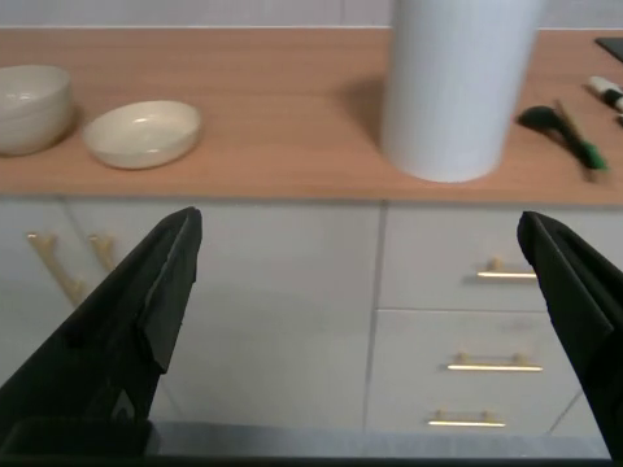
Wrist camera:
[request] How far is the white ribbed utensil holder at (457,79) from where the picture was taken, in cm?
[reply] Somewhere near 37.2 centimetres.
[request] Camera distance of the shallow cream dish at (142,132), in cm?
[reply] Somewhere near 54.4 centimetres.
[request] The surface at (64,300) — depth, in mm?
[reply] 642 millimetres or so.
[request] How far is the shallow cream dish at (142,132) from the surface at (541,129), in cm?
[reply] About 50.4 centimetres apart.
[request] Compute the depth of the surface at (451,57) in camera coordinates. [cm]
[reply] 36.2 centimetres.
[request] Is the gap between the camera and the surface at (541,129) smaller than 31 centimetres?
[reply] nope
